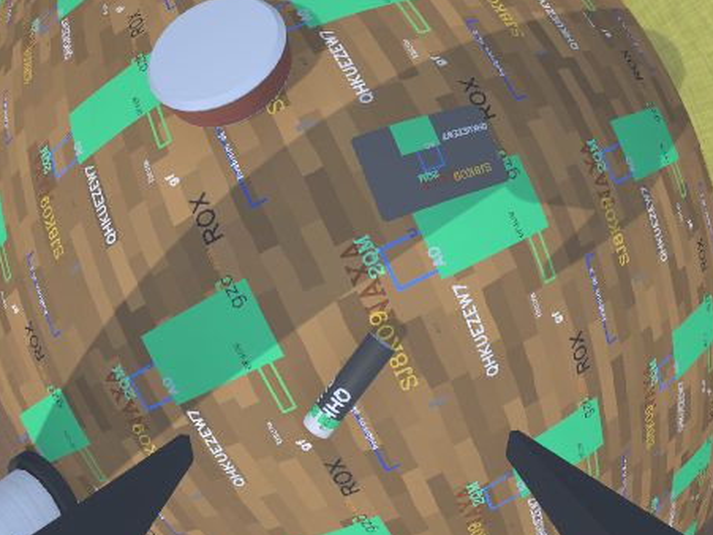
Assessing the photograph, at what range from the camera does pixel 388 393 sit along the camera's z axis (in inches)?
7.71

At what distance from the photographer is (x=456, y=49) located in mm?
196

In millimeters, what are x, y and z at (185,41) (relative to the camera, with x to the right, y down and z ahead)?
(-96, -133, 154)

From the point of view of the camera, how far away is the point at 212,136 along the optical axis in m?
0.19

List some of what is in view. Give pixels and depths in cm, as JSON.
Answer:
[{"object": "card", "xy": [429, 160], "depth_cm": 19.5}, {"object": "can", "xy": [220, 60], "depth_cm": 15.5}, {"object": "battery", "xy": [348, 385], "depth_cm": 17.7}]

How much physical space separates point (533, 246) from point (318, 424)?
0.555 feet

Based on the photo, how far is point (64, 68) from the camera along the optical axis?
0.18 meters

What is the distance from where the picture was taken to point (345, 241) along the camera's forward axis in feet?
0.64

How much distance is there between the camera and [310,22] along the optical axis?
0.19 meters

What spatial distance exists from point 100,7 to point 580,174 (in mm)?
412

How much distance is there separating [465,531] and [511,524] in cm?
4.1

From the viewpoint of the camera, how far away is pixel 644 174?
204 mm

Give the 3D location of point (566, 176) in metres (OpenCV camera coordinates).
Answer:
(0.142, -0.065, 0.200)

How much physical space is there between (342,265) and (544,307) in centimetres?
13.3

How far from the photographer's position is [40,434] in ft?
0.60
